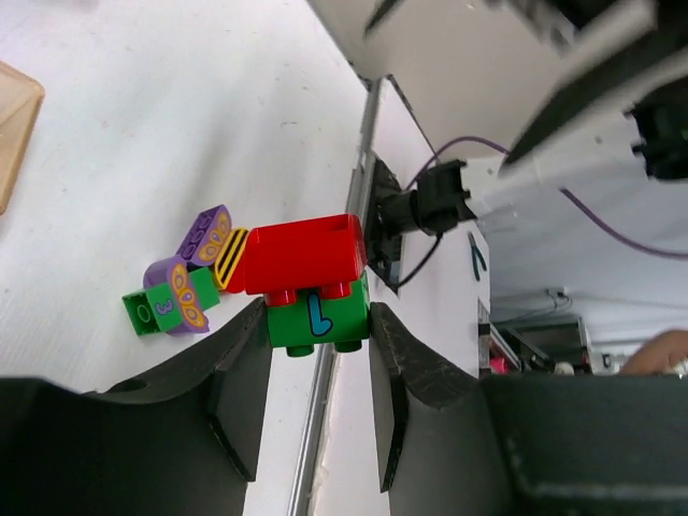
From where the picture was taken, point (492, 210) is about 55.2 centimetres away.
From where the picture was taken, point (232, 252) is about 35.9 centimetres away.
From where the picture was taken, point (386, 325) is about 11.5 centimetres away.
